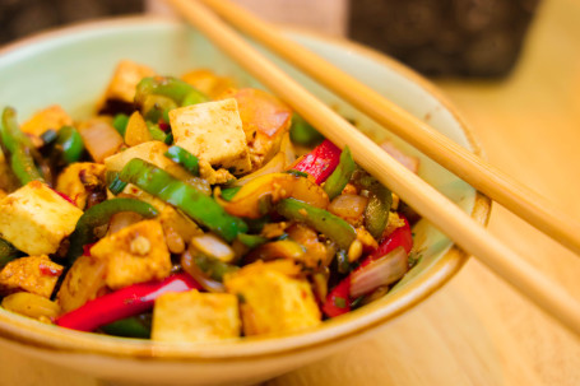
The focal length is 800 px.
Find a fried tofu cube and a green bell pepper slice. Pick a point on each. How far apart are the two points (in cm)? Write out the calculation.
Fried tofu cube: at (272, 300), depth ≈ 22.7 cm
Green bell pepper slice: at (182, 198), depth ≈ 24.7 cm
Offset across the image ≈ 4.0 cm
Depth offset = 24.7 - 22.7 = 2.0 cm
Straight-line distance = √(offset across the image² + depth offset²) = √(4.0² + 2.0²) = 4.5 cm
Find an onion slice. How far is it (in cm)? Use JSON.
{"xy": [379, 273], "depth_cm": 24.9}
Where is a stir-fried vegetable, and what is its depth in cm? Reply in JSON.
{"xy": [123, 303], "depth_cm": 23.6}
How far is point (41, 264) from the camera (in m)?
0.255
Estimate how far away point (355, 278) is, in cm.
24.9
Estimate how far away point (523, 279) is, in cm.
21.9
